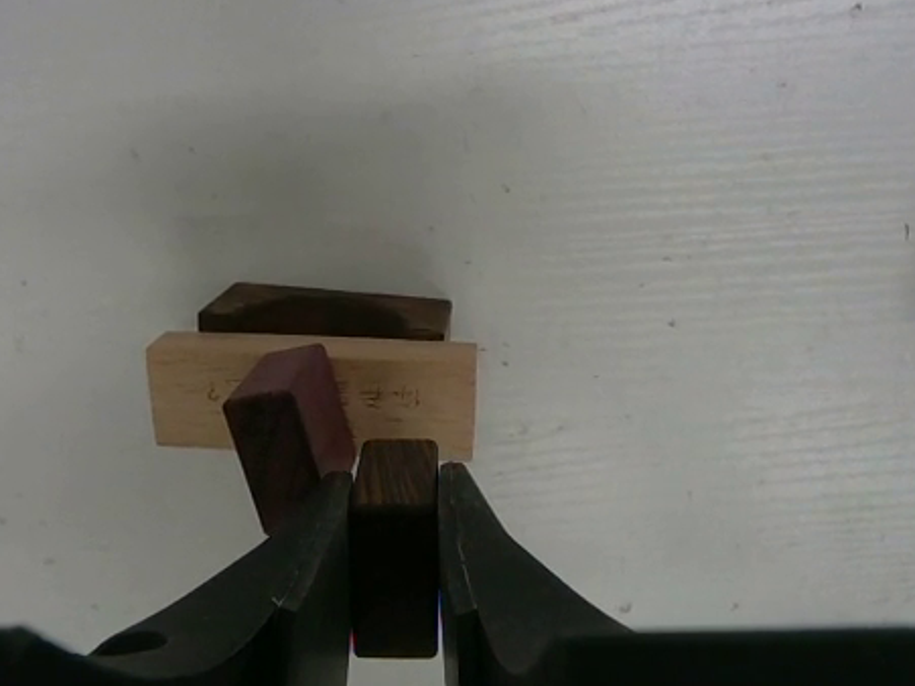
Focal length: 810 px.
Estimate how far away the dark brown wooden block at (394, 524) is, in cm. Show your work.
Actual size: about 3.8 cm
Endpoints: (394, 441), (394, 658)
Size in the image = 658 - 441 = 217 px
Distance from the camera = focal length * actual size / size in the image = 810 * 3.8 / 217 = 14.2 cm
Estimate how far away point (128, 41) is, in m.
0.20
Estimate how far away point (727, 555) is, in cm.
23.4
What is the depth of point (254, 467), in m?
0.15
